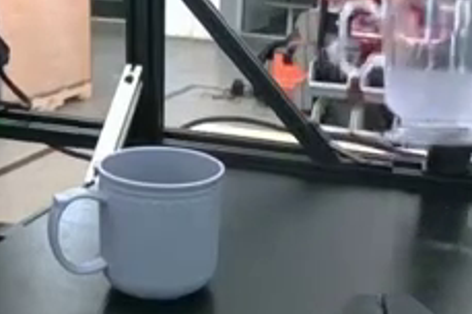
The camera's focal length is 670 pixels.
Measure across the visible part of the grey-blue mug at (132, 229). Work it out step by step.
True span ~ 10.8 cm
Endpoints: (128, 295), (139, 146)
Apparent span = sqrt((139 - 128)**2 + (295 - 146)**2) = 149 px
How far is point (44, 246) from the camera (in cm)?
54.3
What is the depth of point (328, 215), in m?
0.650
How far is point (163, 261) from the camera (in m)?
0.453
